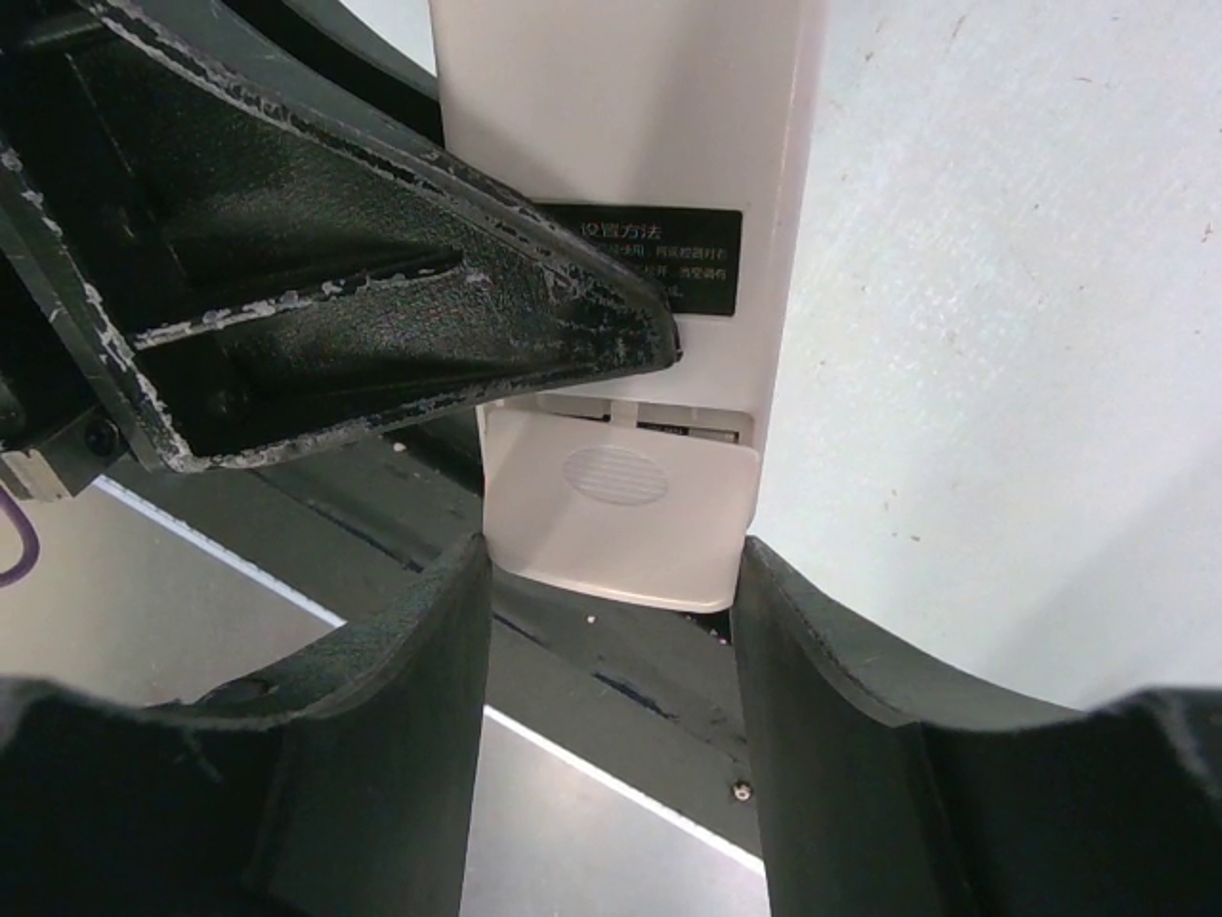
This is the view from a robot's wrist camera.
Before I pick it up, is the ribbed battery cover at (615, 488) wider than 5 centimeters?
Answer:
No.
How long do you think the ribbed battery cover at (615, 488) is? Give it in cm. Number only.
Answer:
5
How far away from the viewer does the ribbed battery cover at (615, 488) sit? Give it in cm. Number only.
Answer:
13
